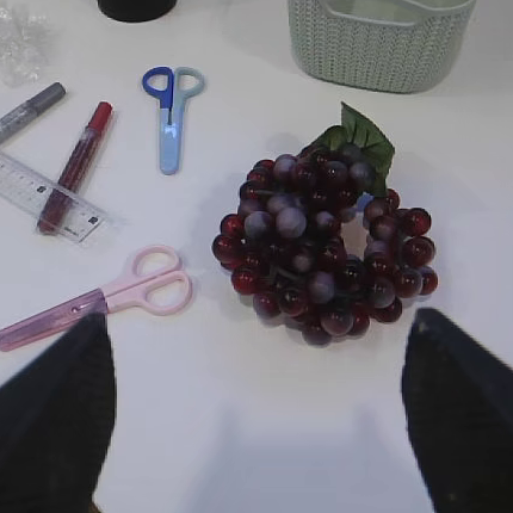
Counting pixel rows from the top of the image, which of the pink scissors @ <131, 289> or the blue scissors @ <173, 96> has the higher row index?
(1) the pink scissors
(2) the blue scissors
1
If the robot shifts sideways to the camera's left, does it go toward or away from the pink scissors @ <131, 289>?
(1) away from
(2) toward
2
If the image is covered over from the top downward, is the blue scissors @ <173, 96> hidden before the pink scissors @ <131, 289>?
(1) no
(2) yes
2
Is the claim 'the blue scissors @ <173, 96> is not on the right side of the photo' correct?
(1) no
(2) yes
2
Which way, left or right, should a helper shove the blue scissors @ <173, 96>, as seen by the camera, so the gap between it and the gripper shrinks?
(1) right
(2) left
1
